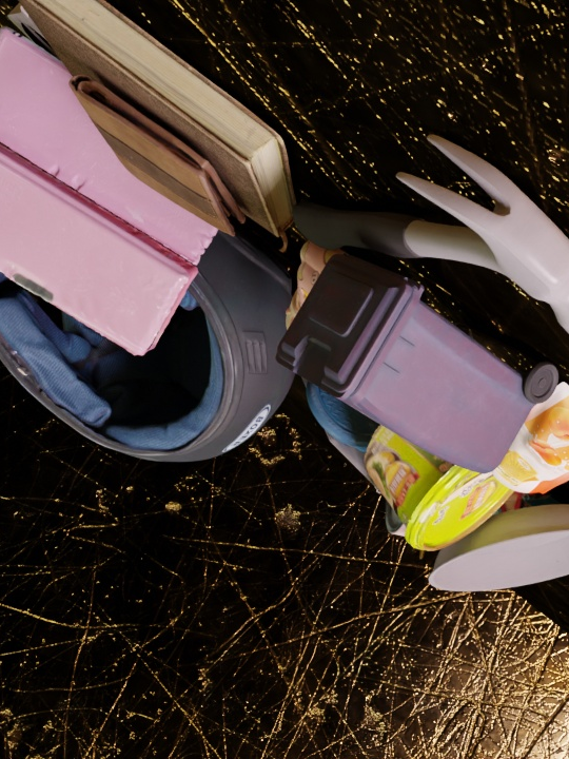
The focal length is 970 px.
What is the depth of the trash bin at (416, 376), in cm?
62.6
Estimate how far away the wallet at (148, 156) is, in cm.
67.9
